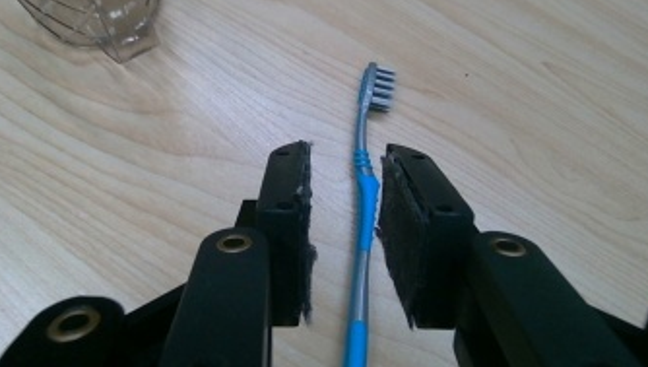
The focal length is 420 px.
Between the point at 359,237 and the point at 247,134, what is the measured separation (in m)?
0.079

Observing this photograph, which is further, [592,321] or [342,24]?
[342,24]

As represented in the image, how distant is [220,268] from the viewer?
0.217ft

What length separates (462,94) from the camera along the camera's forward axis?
24.5 cm

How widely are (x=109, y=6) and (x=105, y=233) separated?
0.359 ft

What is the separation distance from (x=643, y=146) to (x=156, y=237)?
271mm

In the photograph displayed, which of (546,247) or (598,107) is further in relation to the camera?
(598,107)

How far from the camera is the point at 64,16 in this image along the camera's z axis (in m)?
0.200

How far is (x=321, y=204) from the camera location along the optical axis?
211 millimetres

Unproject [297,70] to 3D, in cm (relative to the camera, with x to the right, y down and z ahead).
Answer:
(-1.5, -6.4, 23.7)

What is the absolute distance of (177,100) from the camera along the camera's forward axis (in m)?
0.222

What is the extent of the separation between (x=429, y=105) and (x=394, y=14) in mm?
67

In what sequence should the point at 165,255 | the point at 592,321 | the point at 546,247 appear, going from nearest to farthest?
1. the point at 592,321
2. the point at 165,255
3. the point at 546,247

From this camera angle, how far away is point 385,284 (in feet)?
0.657

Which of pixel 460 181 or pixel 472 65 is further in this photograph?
pixel 472 65

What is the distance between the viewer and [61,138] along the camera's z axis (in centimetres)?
20.7

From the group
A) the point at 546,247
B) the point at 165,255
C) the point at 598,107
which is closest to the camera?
the point at 165,255

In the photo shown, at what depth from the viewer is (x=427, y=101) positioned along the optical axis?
0.240m

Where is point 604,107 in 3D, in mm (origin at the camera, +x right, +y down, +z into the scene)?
(167, -45, 253)

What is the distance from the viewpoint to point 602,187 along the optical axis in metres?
0.233

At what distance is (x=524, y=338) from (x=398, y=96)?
0.646 ft

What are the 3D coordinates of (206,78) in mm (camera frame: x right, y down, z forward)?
(-65, -58, 229)

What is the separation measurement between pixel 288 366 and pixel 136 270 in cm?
7.9
